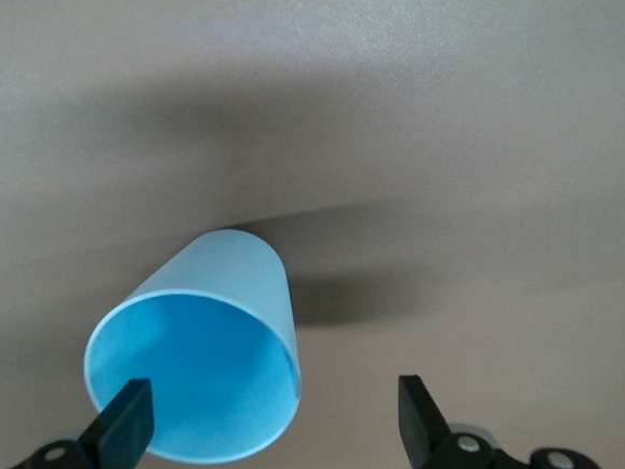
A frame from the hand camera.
[INFO] camera depth of pixel x=87, y=284: 22.6 centimeters.
[INFO] pixel x=567, y=207 depth estimate: 20.7 centimeters.
[INFO] straight-line distance pixel x=443, y=445 to pixel x=87, y=284: 19.9 centimeters.
[INFO] viewer distance to pixel x=12, y=317: 23.5 centimeters.
[INFO] nearest to cam (pixel x=309, y=431|pixel x=490, y=69): Pixel x=490, y=69.
[INFO] camera depth of pixel x=443, y=445: 10.6 centimeters.
[INFO] range to pixel x=427, y=349: 24.1 centimeters.
